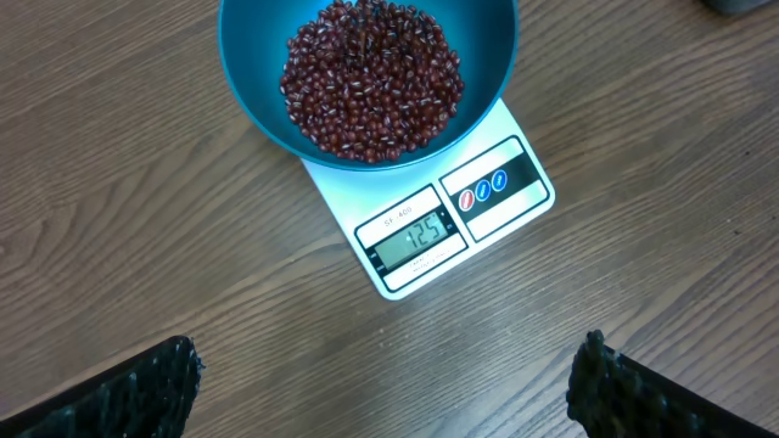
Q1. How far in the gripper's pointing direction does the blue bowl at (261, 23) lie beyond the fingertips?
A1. 208mm

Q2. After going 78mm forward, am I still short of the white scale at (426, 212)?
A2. Yes

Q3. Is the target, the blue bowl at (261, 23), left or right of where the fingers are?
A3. Left

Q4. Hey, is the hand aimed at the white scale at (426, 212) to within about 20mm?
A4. No

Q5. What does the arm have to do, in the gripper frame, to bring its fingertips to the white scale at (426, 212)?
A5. 26mm right, 51mm down and 194mm forward

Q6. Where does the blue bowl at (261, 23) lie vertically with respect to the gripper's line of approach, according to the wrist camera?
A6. 74mm up

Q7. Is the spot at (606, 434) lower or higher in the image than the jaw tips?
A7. Lower

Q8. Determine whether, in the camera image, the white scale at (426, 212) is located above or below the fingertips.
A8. Above

